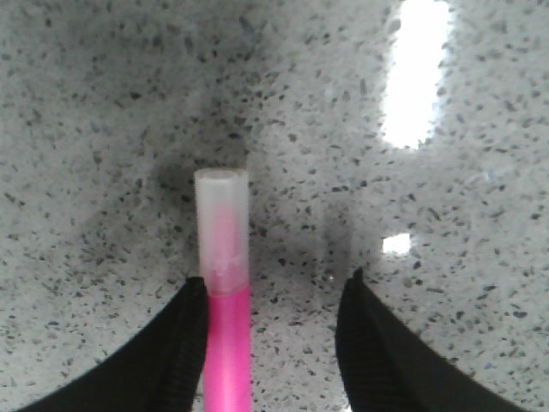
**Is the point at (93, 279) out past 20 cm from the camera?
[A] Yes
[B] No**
B

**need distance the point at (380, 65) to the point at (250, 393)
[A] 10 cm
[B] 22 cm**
A

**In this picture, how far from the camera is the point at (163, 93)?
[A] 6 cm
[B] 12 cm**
B

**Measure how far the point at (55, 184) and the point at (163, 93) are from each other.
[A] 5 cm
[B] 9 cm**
A

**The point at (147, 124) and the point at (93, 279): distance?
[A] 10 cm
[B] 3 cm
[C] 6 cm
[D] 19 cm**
C

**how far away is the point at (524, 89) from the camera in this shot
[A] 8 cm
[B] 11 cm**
B

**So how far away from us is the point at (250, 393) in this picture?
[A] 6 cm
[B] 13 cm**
B

